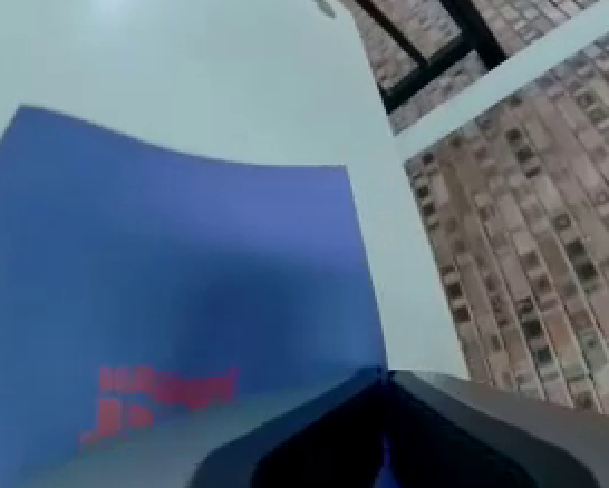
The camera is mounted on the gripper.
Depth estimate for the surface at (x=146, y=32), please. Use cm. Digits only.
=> 21.0
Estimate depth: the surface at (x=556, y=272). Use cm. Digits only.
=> 70.6
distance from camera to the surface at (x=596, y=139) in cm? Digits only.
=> 66.0
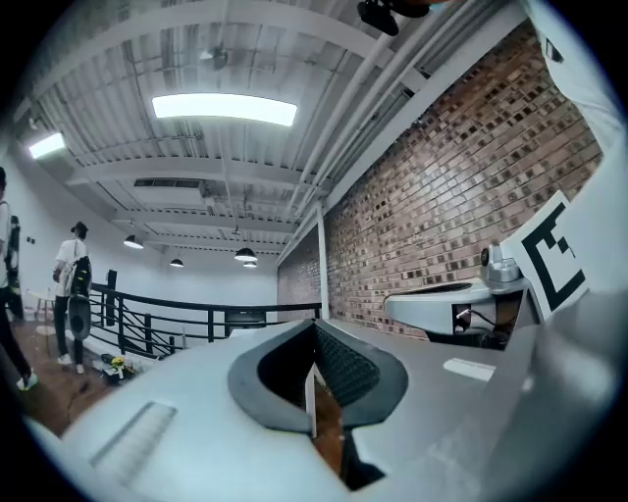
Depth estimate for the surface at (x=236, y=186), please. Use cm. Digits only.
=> 245.9
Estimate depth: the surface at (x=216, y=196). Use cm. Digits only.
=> 232.5
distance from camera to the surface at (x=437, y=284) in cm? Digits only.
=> 77.8
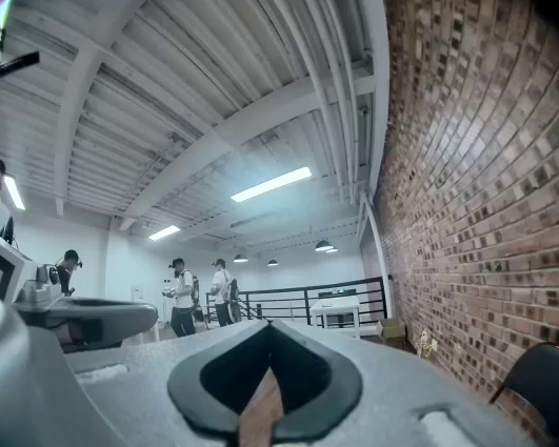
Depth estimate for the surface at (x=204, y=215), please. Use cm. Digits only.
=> 401.9
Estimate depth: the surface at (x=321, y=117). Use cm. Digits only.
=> 186.1
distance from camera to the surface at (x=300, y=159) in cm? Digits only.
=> 258.5
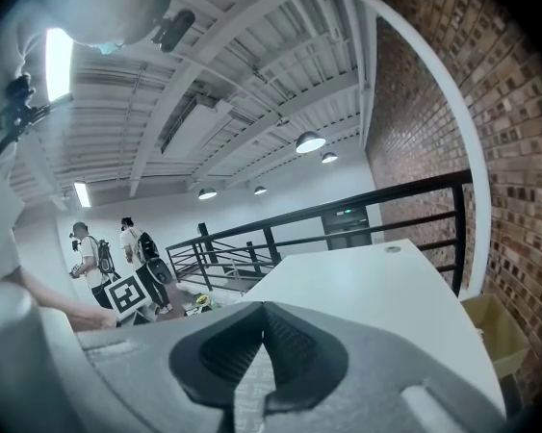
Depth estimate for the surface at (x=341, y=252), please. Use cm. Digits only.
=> 63.9
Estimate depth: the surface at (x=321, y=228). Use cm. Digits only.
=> 619.8
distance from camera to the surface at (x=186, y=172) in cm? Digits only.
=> 407.0
